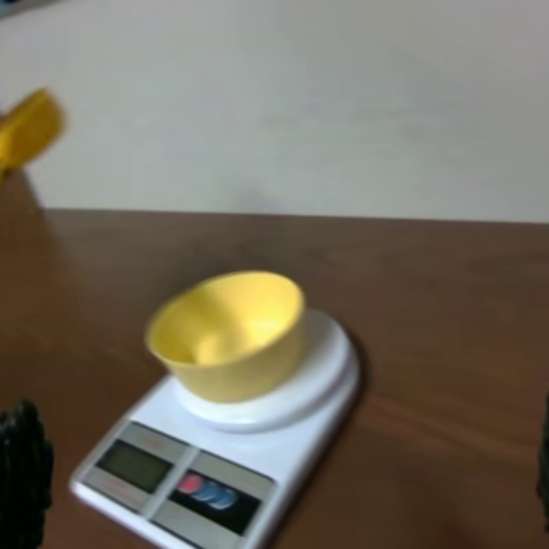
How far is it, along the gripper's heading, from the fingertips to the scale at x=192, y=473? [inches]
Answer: About 6.6 inches
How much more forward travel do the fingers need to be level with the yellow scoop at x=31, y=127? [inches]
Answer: About 9.5 inches
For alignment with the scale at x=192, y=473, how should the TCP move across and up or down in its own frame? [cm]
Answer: Left: 6.2 centimetres, then down: 18.5 centimetres
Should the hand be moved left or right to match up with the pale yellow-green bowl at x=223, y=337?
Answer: Left
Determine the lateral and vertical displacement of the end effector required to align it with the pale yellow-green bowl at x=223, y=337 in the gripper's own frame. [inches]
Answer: Left: 2.1 inches, then down: 5.9 inches
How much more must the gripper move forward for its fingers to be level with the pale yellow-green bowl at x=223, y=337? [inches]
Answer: About 11.1 inches
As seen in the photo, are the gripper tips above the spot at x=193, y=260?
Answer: No
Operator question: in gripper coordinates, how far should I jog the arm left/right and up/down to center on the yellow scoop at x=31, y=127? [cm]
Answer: Left: 15.9 centimetres, then up: 2.6 centimetres
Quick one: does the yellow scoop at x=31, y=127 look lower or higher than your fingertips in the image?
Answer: Higher
